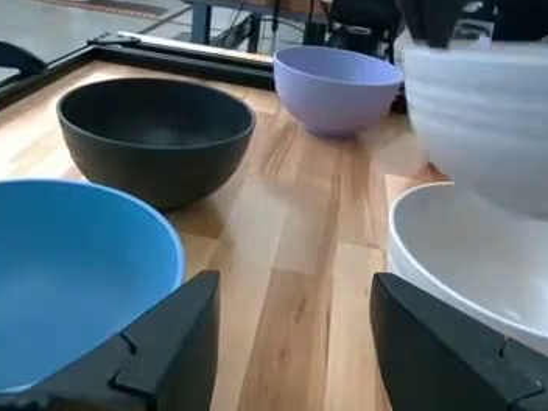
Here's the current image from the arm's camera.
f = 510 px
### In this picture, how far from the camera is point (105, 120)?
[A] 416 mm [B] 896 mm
[A]

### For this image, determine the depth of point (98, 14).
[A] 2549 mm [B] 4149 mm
[B]

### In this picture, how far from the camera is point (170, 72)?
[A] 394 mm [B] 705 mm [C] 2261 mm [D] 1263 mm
[B]

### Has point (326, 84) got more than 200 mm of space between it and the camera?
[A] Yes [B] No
[A]

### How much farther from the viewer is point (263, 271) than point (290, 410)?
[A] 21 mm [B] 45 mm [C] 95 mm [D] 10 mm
[C]

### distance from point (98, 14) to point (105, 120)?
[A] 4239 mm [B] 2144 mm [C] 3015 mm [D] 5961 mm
[A]

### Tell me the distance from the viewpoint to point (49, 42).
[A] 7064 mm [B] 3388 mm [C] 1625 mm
[B]

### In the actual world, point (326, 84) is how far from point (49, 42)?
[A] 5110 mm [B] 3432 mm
[B]

